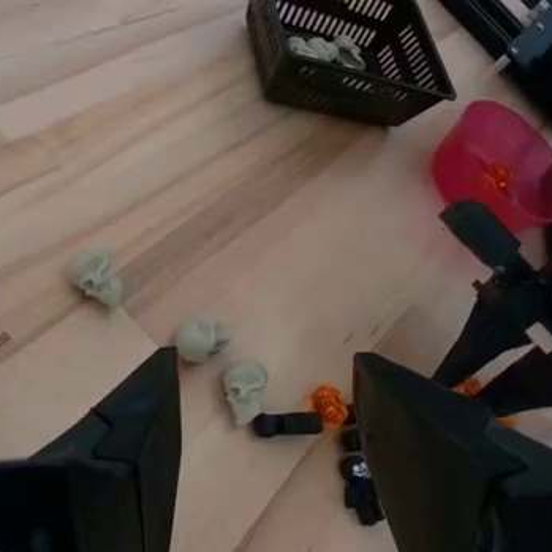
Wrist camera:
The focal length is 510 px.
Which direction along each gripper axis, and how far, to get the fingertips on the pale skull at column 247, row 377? Left: 1.0 centimetres, down: 7.6 centimetres, forward: 13.3 centimetres
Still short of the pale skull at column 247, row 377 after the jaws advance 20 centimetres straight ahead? No
